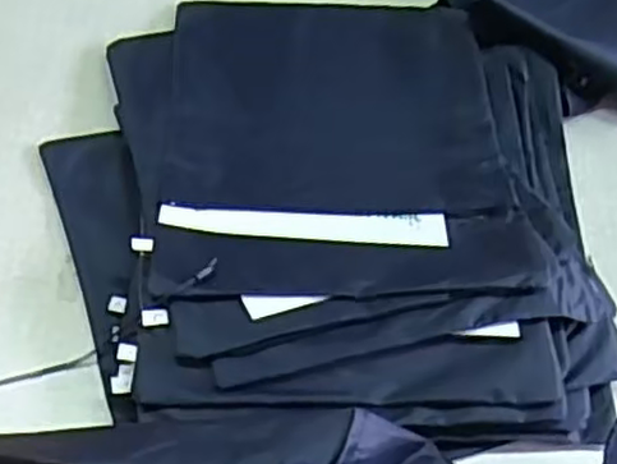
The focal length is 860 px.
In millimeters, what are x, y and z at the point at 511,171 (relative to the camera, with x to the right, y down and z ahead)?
(165, -49, 697)

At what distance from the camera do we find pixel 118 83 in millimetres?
735

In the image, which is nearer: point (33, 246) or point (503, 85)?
point (33, 246)

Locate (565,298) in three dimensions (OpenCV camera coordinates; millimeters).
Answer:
(180, 47, 601)

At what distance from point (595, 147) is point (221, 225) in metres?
0.347

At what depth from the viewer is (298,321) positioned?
0.567m

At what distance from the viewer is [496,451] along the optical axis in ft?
1.876

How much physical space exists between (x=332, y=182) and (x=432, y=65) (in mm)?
170

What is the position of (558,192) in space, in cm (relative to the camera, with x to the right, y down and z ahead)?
(20.7, -3.3, 71.0)

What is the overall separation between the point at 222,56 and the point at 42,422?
35.4cm

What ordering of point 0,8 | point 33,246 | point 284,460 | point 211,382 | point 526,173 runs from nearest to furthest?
point 284,460
point 211,382
point 33,246
point 526,173
point 0,8

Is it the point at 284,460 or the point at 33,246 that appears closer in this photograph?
the point at 284,460

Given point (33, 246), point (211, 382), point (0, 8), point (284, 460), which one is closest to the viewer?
point (284, 460)

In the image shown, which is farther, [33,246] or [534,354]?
[33,246]

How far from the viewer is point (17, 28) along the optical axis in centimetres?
78.6

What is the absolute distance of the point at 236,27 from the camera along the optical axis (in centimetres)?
78.8

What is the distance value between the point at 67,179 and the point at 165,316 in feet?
0.573

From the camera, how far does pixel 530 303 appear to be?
0.587m

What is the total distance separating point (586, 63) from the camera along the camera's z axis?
0.766 metres

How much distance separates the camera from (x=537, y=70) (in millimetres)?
774

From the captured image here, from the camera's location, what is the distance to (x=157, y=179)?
662mm

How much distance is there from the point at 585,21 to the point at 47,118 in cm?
48.8

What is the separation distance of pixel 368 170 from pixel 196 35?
0.218 metres
